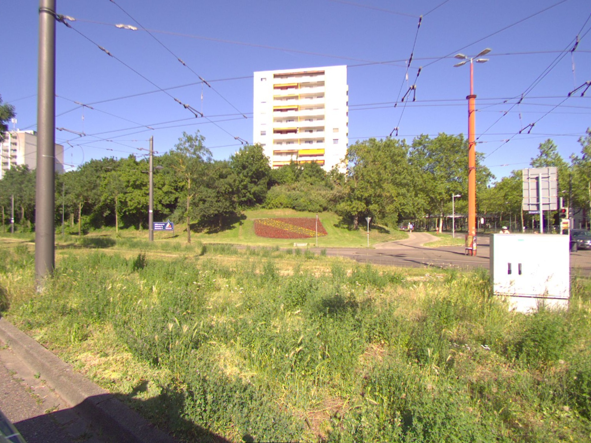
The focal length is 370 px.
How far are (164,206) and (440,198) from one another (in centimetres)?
5654

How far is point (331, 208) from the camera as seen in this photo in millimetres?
54209

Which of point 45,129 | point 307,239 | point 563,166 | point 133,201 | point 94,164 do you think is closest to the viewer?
point 45,129

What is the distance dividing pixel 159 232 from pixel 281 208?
59.2ft

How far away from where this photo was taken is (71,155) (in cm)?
2365

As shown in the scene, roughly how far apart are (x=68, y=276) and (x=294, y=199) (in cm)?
4625

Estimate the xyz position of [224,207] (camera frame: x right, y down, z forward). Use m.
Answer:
(-8.49, -1.66, 43.23)

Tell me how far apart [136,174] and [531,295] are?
54.0 metres

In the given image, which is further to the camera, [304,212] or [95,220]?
[95,220]

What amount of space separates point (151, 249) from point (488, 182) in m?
69.4

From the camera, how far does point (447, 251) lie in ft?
95.7

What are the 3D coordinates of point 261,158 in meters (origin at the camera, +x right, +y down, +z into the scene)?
(-5.10, -9.08, 54.14)

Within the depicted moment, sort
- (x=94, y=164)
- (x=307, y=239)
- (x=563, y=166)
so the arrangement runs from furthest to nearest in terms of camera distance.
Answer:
1. (x=94, y=164)
2. (x=563, y=166)
3. (x=307, y=239)

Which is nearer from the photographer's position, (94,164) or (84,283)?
(84,283)

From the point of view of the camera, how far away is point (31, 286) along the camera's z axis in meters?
6.59

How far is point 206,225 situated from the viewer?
50.5 meters

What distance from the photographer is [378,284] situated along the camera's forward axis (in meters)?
8.76

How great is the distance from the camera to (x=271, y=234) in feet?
145

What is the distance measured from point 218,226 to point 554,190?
120ft

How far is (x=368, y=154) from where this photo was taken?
46.4 m

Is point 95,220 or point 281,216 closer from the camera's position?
point 281,216

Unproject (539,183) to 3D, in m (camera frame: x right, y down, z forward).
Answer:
(19.14, -2.89, 30.10)

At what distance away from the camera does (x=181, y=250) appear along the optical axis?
2034 centimetres
